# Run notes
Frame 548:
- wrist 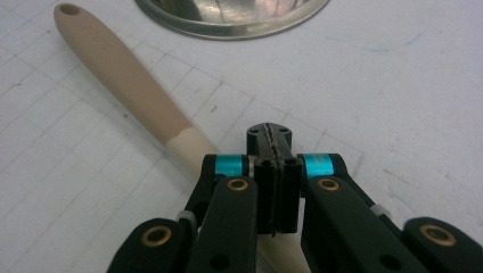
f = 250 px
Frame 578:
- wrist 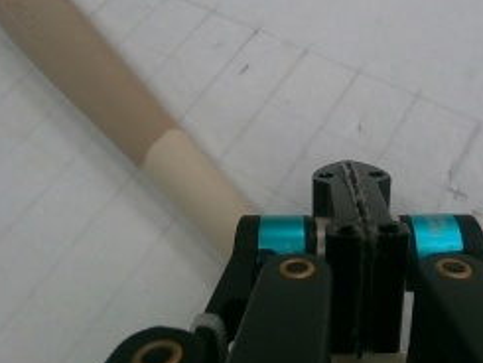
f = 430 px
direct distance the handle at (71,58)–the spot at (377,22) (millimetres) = 98
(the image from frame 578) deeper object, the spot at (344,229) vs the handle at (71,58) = handle at (71,58)
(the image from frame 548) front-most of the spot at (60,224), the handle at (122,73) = spot at (60,224)
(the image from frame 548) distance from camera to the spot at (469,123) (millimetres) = 116
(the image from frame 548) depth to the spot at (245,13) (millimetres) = 149
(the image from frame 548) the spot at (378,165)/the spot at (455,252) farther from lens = spot at (378,165)
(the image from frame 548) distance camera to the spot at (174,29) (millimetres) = 149
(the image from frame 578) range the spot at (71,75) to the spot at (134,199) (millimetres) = 46
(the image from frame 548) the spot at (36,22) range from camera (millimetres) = 159
